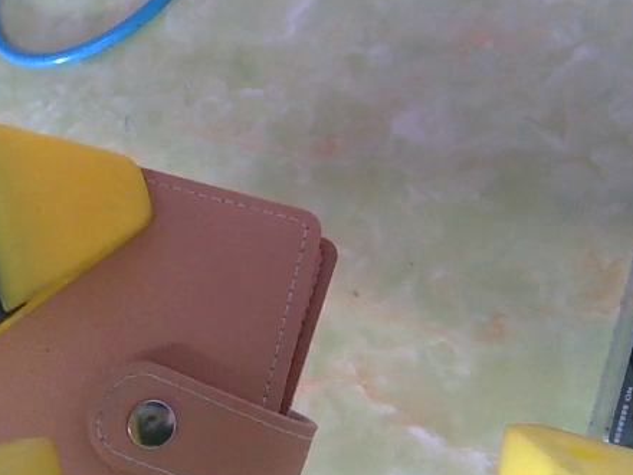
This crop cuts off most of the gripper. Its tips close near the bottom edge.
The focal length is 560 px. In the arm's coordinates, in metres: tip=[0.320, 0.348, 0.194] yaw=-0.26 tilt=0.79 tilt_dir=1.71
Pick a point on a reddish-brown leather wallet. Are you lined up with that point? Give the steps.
Reddish-brown leather wallet: at (156, 367)
Going straight down, the gripper lands at: (323, 446)
Error right in the image ≈ -0.029 m
Error up in the image ≈ 0.016 m
Image right, in the arm's axes = (cos(yaw), sin(yaw)) = (cos(-0.26), sin(-0.26)) = (0.966, -0.257)
Image up, in the arm's axes = (-sin(yaw), cos(yaw)) = (0.257, 0.966)
Move = error right × image right + error up × image up = -0.029 × (0.966, -0.257) + 0.016 × (0.257, 0.966) = (-0.024, 0.023) m
New position = tip + move = (0.320, 0.348) + (-0.024, 0.023) = (0.296, 0.371) m
Length of the move = √((-0.024)² + 0.023²) = 0.033 m
Lined up (within 0.02 m)? 0.033 ≥ 0.02, so no
